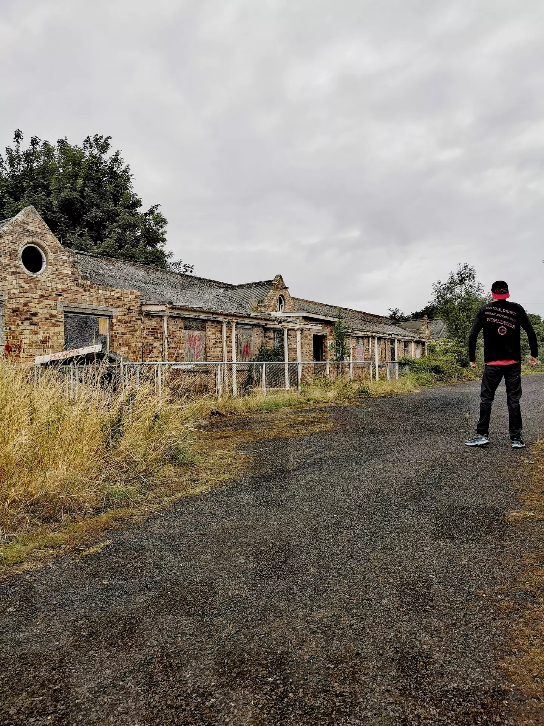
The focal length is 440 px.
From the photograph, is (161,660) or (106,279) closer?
(161,660)

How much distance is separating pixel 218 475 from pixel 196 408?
2953mm

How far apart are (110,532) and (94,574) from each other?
0.73m

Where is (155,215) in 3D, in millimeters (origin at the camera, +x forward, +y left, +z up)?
(29562, 7787, 9863)

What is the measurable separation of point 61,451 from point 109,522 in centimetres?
89

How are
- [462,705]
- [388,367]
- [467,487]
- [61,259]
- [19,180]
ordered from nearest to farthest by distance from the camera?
[462,705], [467,487], [61,259], [388,367], [19,180]

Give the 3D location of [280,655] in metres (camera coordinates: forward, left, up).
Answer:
(1.90, -0.03, -1.26)

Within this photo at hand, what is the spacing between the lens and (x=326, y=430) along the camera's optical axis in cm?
816

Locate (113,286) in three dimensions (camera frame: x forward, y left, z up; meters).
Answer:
(14.22, 5.10, 2.48)

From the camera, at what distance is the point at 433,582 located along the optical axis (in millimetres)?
2453

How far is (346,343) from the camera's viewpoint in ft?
78.5

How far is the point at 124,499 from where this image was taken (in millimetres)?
4246

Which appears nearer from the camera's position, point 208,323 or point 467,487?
point 467,487

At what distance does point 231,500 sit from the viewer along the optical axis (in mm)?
4156

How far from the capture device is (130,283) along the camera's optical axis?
1532cm

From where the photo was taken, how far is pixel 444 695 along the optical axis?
64.4 inches

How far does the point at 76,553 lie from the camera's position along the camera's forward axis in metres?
3.11

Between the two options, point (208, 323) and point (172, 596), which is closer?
point (172, 596)

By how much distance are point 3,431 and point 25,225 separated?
8600 millimetres

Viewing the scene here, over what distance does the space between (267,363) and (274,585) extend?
408 inches

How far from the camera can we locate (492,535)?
3076mm

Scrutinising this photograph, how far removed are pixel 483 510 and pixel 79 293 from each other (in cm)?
1108

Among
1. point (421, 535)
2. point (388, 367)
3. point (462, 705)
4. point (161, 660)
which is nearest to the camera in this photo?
point (462, 705)
